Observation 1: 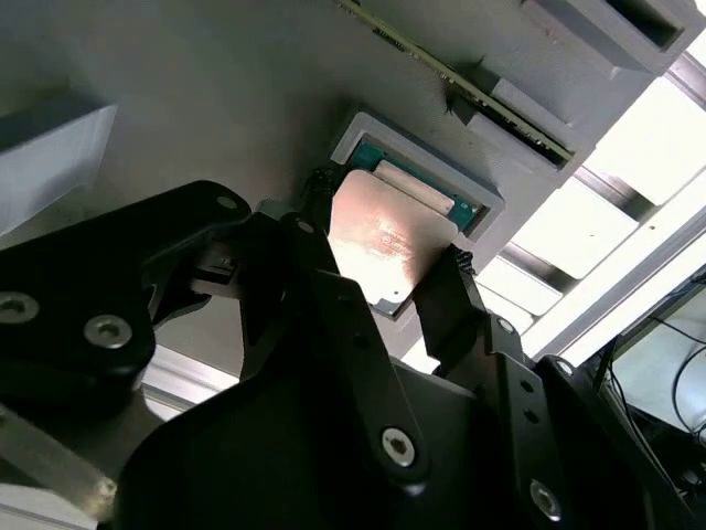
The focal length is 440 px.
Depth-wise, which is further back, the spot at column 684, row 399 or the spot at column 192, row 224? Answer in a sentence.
The spot at column 684, row 399, it's more distant.

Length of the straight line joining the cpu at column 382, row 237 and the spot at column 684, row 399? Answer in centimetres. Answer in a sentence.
That's roughly 148.9 centimetres.

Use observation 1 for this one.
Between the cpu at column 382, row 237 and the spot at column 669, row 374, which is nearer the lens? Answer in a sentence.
It looks like the cpu at column 382, row 237 is nearer.

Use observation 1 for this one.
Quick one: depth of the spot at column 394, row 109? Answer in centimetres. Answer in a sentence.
That's 13.9 centimetres.

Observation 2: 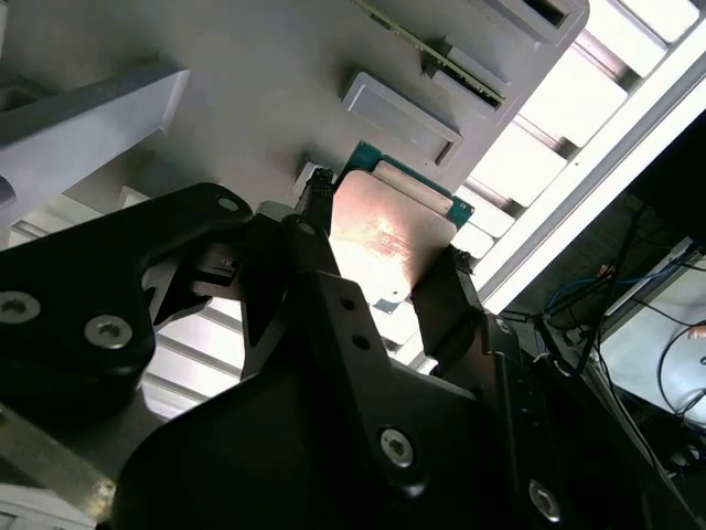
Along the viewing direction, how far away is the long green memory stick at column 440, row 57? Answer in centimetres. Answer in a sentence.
It's 17.3 centimetres away.

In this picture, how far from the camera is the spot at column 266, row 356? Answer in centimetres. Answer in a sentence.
It's 9.5 centimetres away.

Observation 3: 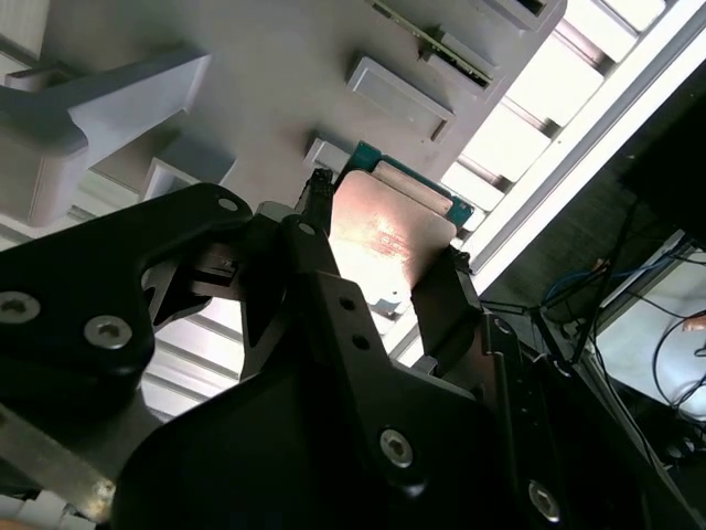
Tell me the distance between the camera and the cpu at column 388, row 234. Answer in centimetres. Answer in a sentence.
I'd estimate 14.7 centimetres.

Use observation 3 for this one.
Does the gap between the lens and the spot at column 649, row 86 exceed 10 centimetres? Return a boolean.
true

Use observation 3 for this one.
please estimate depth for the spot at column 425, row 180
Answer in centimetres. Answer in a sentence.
It's roughly 14.0 centimetres from the lens.

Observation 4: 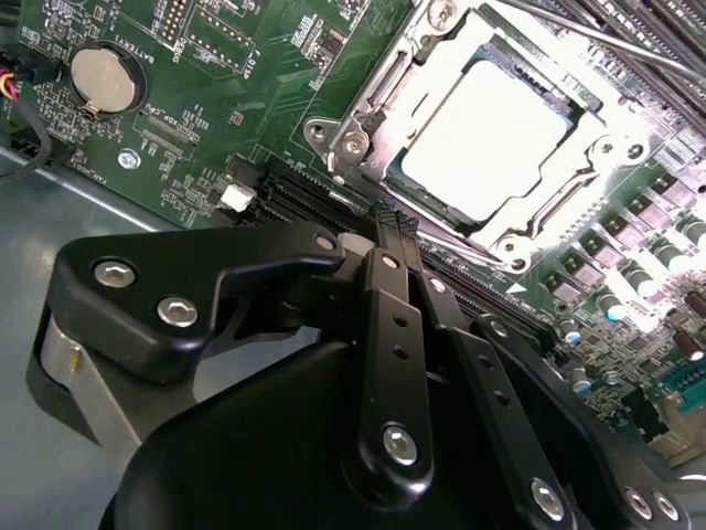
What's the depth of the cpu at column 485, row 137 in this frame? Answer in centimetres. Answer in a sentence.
Its depth is about 14.1 centimetres.

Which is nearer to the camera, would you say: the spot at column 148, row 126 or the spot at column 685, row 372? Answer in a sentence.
That's the spot at column 148, row 126.

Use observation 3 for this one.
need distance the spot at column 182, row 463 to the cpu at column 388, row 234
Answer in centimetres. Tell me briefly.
Around 10.5 centimetres, point to point.

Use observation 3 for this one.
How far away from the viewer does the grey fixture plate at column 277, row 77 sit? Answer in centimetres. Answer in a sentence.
It's 22.9 centimetres away.

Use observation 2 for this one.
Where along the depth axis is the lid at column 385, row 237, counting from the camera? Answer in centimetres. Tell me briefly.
Roughly 14.9 centimetres from the viewpoint.

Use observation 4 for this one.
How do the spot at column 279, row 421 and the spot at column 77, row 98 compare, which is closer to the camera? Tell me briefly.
the spot at column 279, row 421

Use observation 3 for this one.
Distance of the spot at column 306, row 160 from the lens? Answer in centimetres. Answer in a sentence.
The camera is 24.0 centimetres from the spot at column 306, row 160.

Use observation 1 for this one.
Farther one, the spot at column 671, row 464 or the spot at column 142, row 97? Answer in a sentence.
The spot at column 671, row 464 is the farther one.

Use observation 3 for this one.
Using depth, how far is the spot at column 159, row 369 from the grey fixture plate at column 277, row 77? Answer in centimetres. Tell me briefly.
About 25.2 centimetres apart.

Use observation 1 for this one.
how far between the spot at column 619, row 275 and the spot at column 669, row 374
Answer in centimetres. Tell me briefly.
roughly 128.7 centimetres

